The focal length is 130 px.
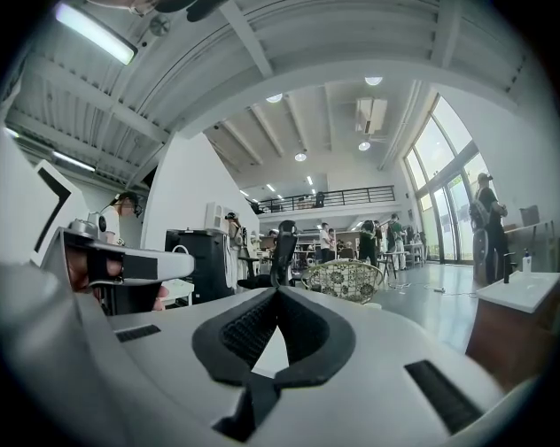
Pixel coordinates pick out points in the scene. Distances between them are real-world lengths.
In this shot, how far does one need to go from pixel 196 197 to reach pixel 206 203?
342 millimetres

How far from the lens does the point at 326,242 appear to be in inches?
160.53

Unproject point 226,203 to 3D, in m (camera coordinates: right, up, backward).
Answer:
(-1.541, 0.584, -3.657)

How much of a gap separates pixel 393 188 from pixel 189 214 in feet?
24.113

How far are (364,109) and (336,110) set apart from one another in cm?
106.5

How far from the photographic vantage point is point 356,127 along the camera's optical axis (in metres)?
3.847

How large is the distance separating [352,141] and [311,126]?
77.96 inches

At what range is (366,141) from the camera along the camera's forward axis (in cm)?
442.4

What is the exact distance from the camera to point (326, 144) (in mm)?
5325

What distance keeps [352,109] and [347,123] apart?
2.159 ft

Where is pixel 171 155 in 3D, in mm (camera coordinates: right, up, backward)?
(-1391, 871, -1312)

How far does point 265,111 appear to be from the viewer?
3.945 m

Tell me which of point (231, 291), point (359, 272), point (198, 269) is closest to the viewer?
point (359, 272)

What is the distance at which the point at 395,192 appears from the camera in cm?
467.9

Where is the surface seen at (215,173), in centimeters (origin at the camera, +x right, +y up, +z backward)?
(-173.2, 133.6, -326.8)

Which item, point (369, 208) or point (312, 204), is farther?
point (312, 204)

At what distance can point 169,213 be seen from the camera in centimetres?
135.7

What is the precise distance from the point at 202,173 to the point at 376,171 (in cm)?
669.2

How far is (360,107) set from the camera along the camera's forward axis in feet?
9.926

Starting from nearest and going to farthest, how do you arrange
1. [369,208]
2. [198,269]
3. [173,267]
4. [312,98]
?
[173,267]
[198,269]
[312,98]
[369,208]

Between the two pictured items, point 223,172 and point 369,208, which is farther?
point 369,208

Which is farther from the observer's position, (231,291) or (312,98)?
(312,98)

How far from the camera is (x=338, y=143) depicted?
5104 mm
